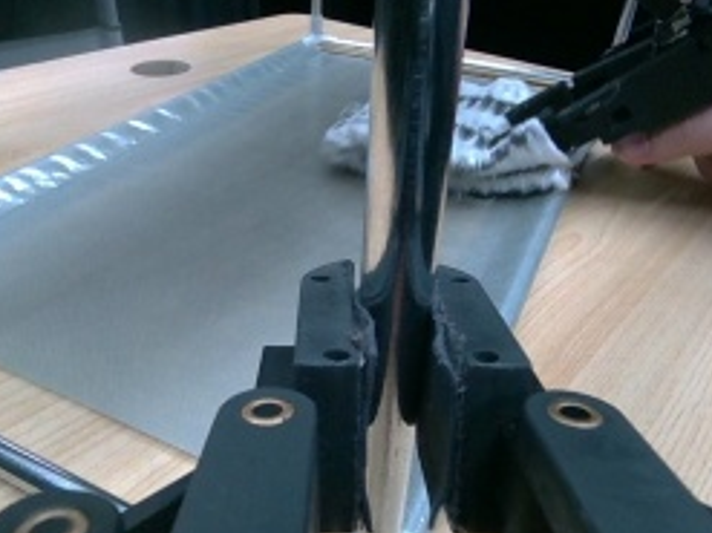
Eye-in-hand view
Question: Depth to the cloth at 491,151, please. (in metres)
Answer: 0.346

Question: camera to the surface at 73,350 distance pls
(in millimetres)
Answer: 225

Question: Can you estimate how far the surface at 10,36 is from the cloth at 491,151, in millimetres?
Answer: 1753

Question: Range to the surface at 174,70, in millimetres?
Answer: 529

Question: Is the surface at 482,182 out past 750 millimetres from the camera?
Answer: Nope

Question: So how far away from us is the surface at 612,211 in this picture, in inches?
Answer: 13.5

